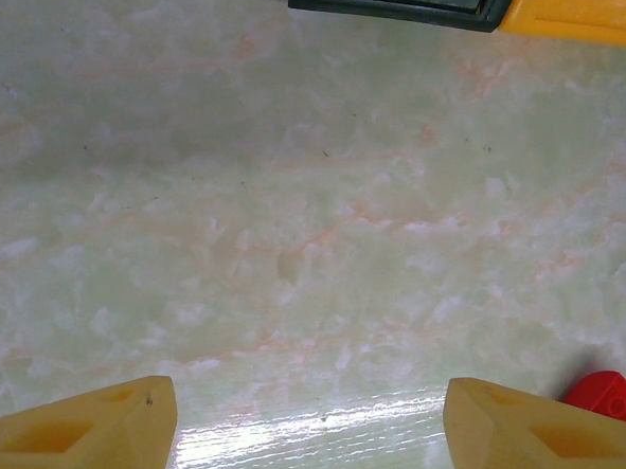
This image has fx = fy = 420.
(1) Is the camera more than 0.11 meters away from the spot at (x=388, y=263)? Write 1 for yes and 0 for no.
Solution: 1
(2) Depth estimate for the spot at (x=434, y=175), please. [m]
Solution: 0.263 meters.
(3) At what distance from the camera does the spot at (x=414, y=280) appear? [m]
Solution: 0.261 meters.
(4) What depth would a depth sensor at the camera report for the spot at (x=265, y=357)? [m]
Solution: 0.246 meters.
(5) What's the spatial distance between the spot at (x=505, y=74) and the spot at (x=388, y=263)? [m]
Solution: 0.145 meters.
